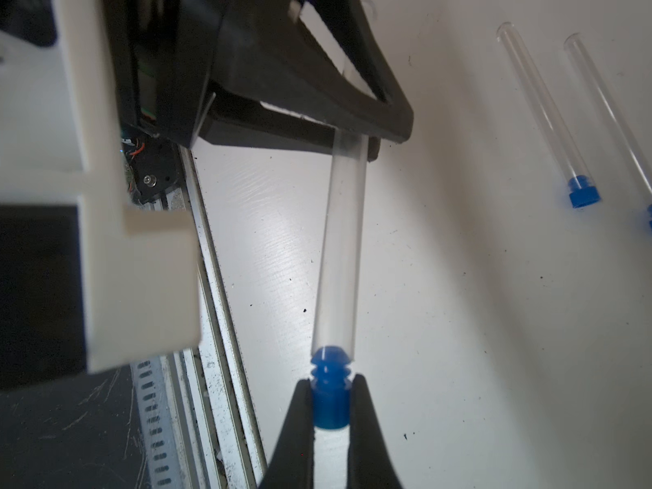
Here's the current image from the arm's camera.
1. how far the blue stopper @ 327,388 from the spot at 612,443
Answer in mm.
241 mm
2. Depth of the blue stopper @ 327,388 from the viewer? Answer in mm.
88 mm
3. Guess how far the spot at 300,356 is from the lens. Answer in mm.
257 mm
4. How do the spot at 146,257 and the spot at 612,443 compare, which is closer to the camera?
The spot at 146,257
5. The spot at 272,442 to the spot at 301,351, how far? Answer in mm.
82 mm
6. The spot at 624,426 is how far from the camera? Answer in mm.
194 mm
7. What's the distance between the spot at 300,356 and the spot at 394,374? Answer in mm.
84 mm
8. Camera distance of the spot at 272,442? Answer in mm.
255 mm
